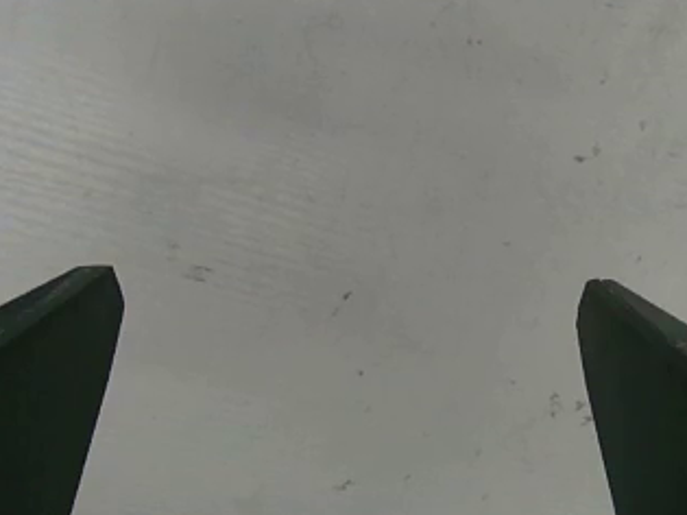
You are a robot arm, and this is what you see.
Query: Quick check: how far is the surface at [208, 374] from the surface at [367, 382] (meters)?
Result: 0.059 m
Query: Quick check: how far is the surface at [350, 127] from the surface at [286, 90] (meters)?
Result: 0.025 m
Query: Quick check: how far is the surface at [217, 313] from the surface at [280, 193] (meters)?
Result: 0.049 m
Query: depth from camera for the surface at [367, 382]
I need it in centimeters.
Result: 32.5 cm
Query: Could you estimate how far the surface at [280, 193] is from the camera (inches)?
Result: 11.6 in
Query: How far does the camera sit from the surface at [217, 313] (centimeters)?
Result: 30.7 cm
